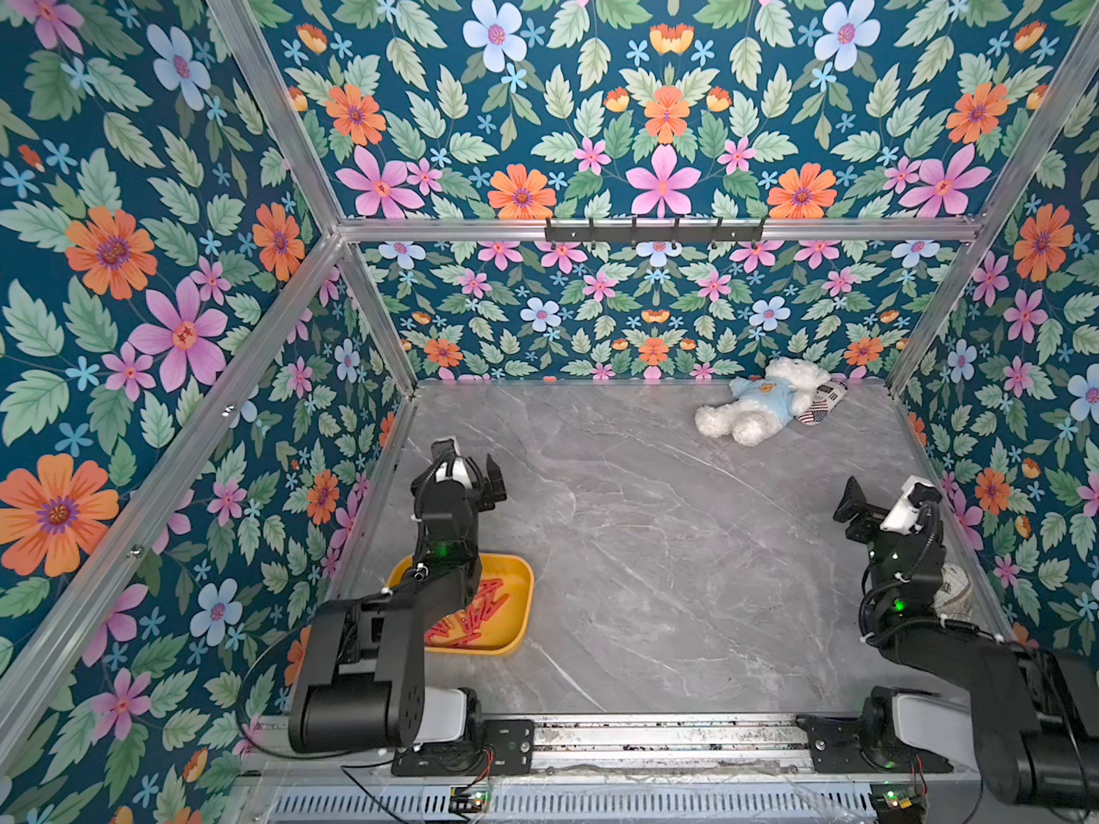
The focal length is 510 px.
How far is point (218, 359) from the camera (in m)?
0.709
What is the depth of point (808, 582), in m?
0.918
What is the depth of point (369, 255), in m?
1.005
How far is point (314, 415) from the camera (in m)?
0.927
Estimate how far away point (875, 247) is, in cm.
99.6
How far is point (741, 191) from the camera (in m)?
0.912
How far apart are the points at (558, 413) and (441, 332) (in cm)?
31.8
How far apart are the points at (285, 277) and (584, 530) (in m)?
0.671
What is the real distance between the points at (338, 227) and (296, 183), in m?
0.091
